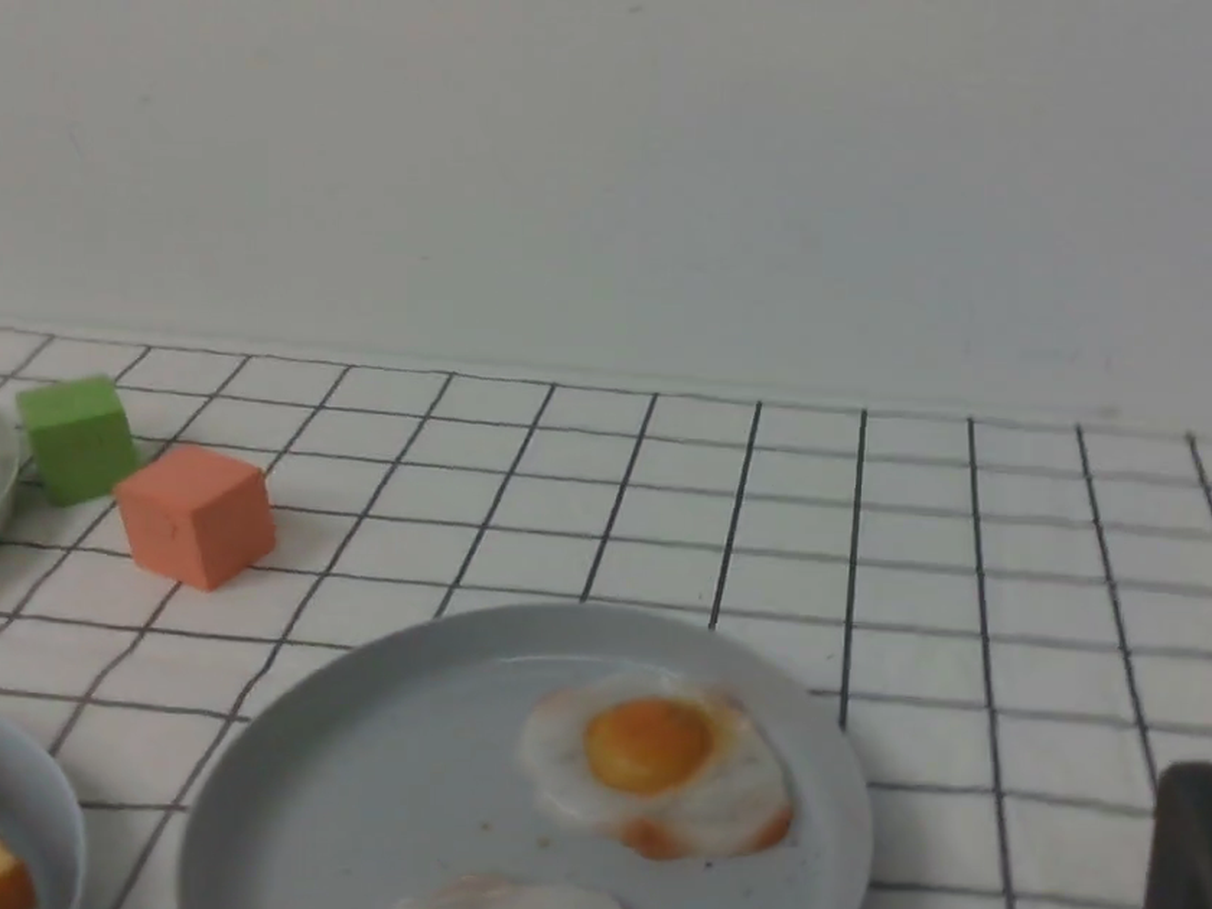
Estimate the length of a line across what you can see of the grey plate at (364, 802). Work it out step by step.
Actual size ≈ 18.7 cm
Edges: (189, 821), (870, 821)
Size in pixels = 870 - 189 = 681 px
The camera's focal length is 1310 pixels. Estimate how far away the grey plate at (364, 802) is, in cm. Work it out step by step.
Depth = focal length * actual size / size in pixels = 1310 * 18.7 / 681 = 36.0 cm
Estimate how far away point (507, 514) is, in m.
0.52
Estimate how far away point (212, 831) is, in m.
0.36
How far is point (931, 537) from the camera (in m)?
0.51
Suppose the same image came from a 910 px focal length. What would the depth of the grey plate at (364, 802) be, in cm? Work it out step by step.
Depth = focal length * actual size / size in pixels = 910 * 18.7 / 681 = 25.0 cm
